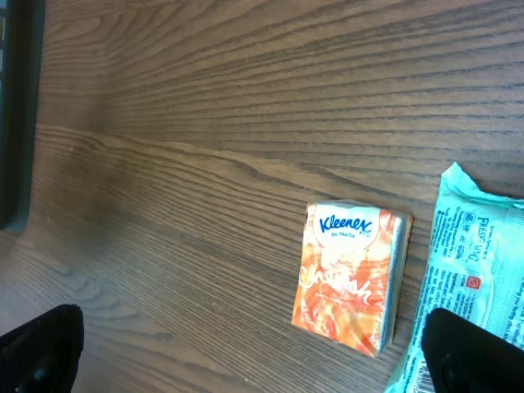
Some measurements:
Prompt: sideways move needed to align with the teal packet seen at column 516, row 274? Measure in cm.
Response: Just about 10.6 centimeters to the right.

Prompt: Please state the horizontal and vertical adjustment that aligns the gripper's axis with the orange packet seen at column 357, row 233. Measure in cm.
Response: The gripper should go 5.1 centimeters to the right and 2.2 centimeters down.

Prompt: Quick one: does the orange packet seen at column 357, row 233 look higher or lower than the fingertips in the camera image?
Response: In the camera image, the orange packet seen at column 357, row 233 appears higher than the fingertips.

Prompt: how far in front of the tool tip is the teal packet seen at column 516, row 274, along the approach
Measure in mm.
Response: That'd be 46 millimeters.

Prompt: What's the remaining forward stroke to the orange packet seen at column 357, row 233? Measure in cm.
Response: Still 8.5 centimeters.

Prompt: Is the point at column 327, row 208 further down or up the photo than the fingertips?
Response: The point at column 327, row 208 is further up in the photo.

